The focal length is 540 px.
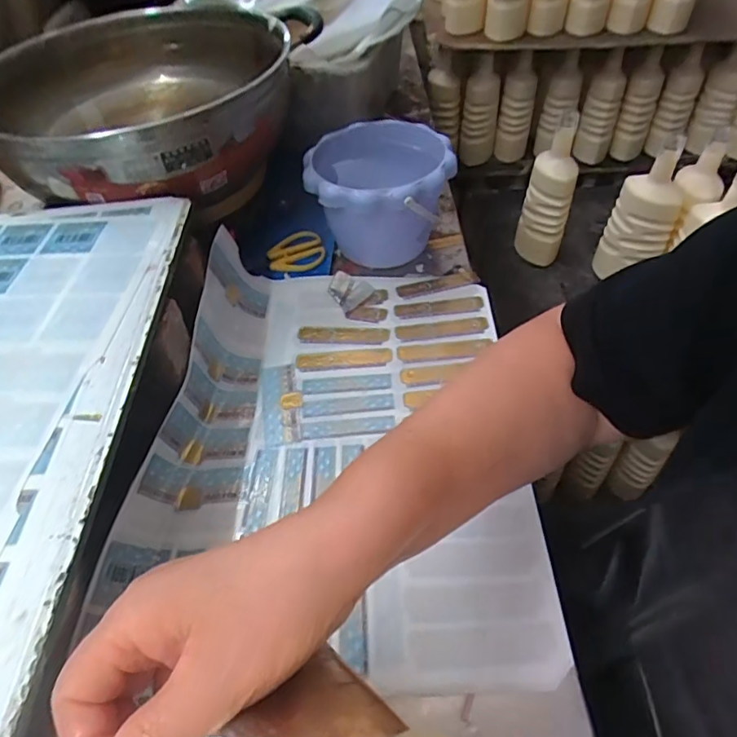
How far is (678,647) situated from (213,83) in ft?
2.22

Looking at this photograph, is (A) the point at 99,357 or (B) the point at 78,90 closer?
(A) the point at 99,357

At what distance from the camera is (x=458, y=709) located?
0.34 metres

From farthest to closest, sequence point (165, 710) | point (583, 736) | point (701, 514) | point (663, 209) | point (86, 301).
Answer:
1. point (663, 209)
2. point (86, 301)
3. point (583, 736)
4. point (701, 514)
5. point (165, 710)

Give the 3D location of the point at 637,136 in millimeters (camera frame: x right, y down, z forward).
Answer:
(646, -558, 1293)

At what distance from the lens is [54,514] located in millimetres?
298

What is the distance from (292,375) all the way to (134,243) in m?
0.18

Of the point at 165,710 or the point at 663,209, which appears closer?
the point at 165,710

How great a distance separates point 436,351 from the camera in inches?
20.64

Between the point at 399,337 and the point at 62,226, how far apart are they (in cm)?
32.0

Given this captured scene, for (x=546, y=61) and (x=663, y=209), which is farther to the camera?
(x=546, y=61)

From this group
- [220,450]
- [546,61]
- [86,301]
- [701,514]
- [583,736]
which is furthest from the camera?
[546,61]

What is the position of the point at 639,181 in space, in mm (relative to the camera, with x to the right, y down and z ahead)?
(422, -291, 837)

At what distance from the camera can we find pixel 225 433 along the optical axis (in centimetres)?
47.8

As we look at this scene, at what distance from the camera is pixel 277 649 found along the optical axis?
0.642ft

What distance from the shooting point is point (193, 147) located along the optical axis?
0.47 metres

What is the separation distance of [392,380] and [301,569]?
1.010 feet

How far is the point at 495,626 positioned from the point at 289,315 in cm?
34.9

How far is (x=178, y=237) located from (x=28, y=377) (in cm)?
16.0

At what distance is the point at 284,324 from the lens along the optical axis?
1.826 feet

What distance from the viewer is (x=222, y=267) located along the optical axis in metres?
0.52

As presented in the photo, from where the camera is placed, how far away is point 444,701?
1.111 feet

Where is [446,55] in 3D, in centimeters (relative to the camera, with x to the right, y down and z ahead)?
(17.5, -70.1, 120.7)
